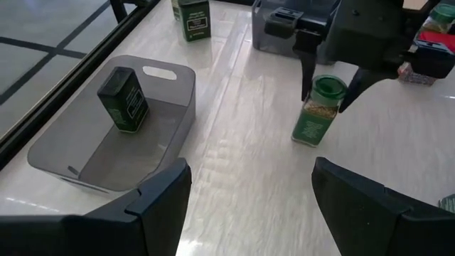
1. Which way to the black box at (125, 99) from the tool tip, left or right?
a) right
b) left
b
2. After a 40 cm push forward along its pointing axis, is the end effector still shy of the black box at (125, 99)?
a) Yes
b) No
b
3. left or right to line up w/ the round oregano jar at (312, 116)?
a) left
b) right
b
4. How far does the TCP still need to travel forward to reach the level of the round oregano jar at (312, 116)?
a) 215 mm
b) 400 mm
a
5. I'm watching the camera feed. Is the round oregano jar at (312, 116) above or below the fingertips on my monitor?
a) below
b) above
b
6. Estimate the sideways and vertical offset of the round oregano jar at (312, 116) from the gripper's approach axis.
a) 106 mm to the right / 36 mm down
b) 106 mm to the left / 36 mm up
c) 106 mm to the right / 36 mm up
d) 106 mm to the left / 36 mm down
a
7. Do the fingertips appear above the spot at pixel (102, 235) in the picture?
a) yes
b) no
a
